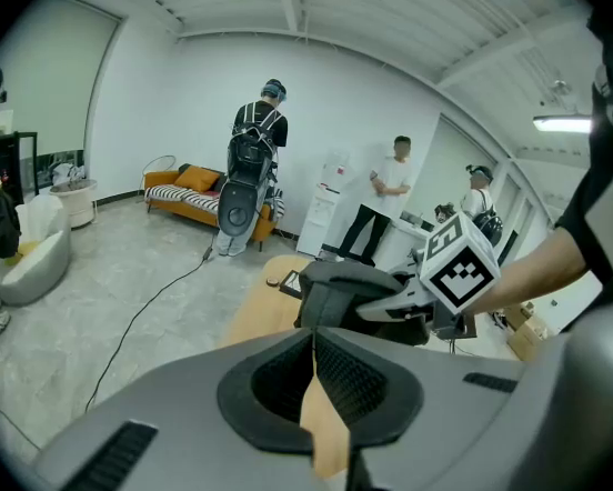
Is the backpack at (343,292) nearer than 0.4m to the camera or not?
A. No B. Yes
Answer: B
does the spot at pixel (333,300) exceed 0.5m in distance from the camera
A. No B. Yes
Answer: A
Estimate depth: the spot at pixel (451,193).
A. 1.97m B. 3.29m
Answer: A
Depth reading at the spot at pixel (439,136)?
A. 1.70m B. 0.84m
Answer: A
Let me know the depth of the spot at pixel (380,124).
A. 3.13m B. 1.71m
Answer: B
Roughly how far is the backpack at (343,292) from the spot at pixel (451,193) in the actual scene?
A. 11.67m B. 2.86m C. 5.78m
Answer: B
